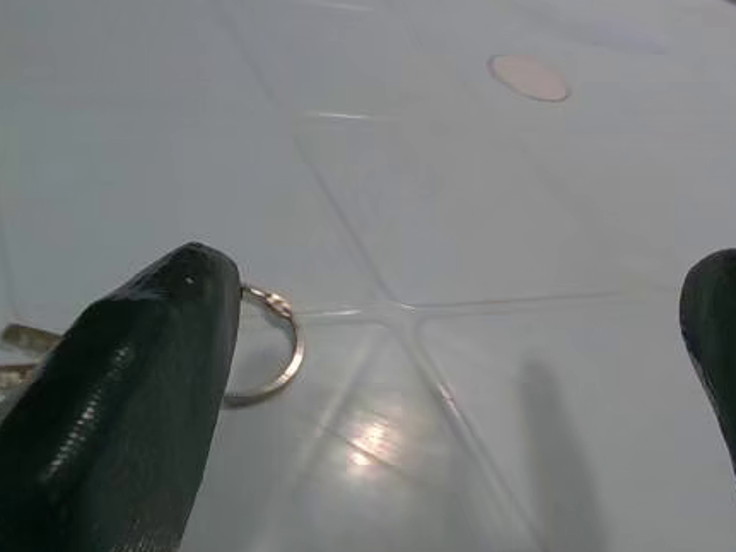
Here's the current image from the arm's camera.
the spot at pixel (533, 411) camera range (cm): 20.9
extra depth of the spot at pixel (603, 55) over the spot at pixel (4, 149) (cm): 20.6
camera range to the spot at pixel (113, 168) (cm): 23.6
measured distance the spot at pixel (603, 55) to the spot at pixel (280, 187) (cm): 28.2
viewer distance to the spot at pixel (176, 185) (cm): 23.9
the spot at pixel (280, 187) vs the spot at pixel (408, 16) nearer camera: spot at pixel (280, 187)
